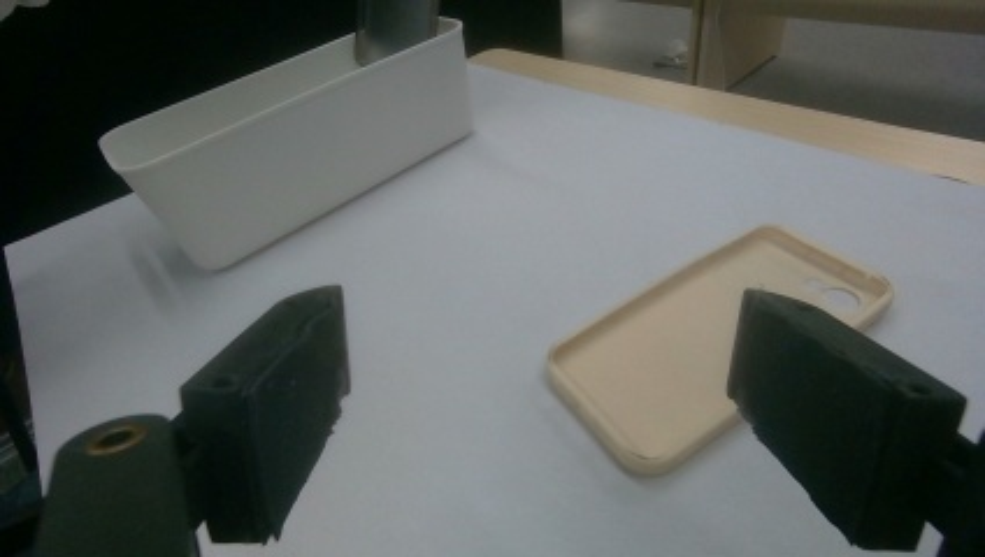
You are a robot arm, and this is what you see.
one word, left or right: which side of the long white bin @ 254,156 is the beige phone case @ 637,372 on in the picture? right
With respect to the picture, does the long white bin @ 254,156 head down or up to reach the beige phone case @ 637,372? down
